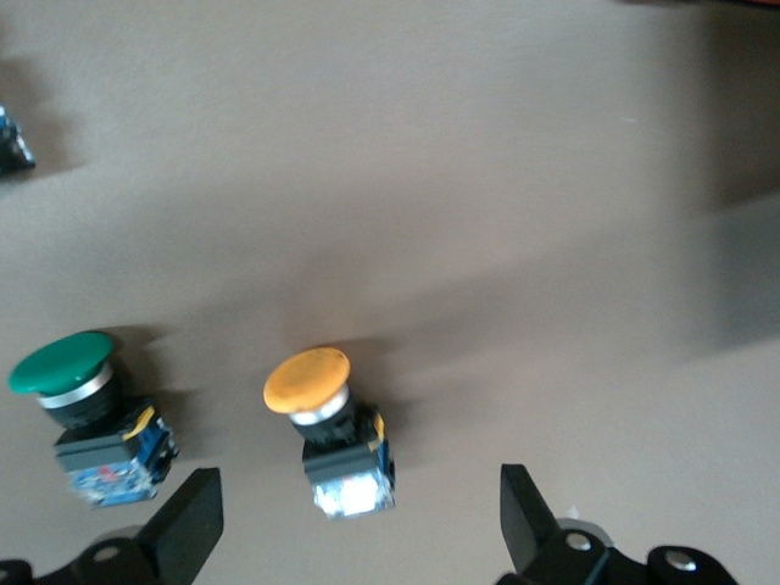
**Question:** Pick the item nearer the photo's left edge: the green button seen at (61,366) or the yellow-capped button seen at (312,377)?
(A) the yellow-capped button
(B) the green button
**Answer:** (B)

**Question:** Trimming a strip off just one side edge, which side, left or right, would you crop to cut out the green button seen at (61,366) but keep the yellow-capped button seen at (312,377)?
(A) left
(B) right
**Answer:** (A)

